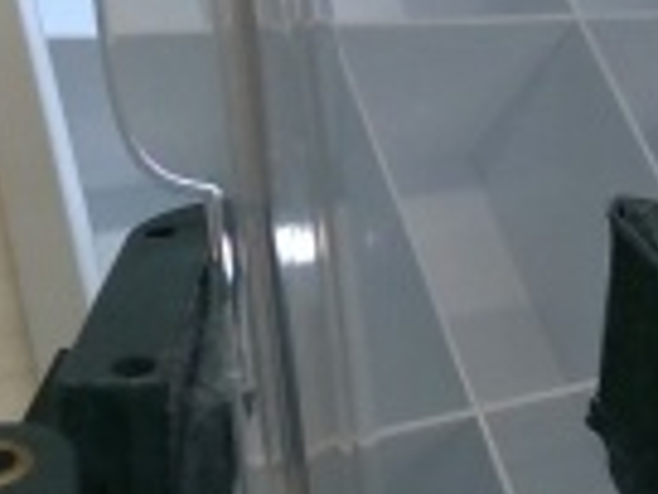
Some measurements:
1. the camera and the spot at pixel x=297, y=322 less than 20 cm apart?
yes
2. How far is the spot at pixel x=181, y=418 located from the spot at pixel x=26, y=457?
It comes to 1.2 cm.
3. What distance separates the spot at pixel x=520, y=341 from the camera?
Roughly 24.0 cm.
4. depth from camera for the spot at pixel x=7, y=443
Depth: 7.1 cm.
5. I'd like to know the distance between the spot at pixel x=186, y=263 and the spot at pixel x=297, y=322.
Approximately 1.6 cm.
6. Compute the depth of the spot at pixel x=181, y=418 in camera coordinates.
Somewhere near 7.7 cm.
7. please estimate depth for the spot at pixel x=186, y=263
9.2 cm, roughly.
